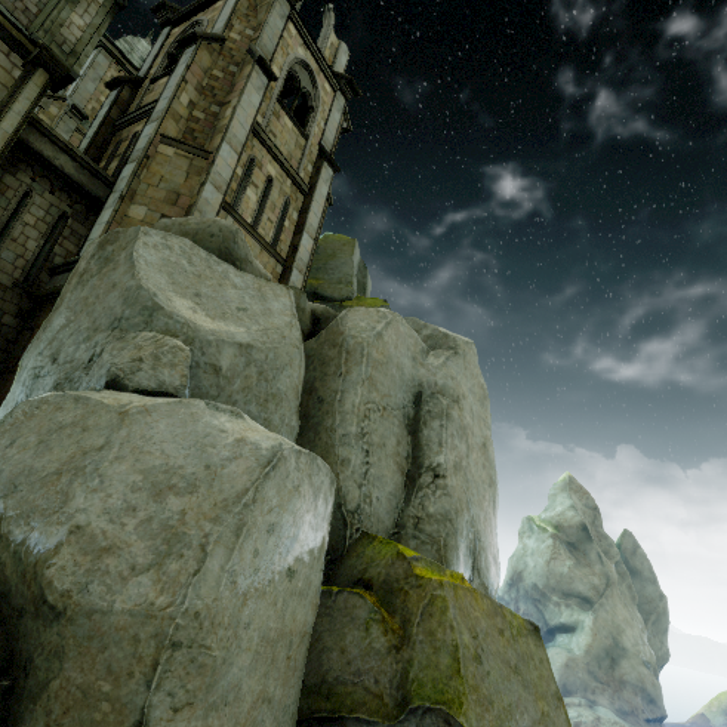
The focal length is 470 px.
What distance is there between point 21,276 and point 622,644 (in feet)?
182

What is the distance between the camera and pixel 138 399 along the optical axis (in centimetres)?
688

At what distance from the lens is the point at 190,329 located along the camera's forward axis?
28.1 ft

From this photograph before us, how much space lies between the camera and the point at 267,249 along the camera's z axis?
55.8ft

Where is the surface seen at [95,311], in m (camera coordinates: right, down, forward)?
(-4.86, -0.92, 8.99)

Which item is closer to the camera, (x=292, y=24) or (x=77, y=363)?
(x=77, y=363)

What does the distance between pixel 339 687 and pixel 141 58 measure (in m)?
37.9

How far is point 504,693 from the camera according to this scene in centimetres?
739

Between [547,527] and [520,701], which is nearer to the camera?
[520,701]

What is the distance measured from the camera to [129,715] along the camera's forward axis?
171 inches

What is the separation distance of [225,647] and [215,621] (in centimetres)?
38

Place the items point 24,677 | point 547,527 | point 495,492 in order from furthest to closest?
point 547,527 > point 495,492 > point 24,677

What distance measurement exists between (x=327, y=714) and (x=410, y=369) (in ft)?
29.5

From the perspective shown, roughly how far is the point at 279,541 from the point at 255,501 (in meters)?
0.76

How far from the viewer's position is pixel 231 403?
8989 mm

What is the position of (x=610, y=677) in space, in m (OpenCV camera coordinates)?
(23.43, 29.76, 42.39)

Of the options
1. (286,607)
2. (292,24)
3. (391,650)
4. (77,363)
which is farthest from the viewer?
(292,24)

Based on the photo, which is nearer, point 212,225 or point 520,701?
point 520,701

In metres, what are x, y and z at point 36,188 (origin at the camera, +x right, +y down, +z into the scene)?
(-8.54, -4.54, 13.14)

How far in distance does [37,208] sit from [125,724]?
13.1m

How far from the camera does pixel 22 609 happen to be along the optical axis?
489 cm

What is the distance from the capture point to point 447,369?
1524 centimetres

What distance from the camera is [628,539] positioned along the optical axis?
61.2 metres
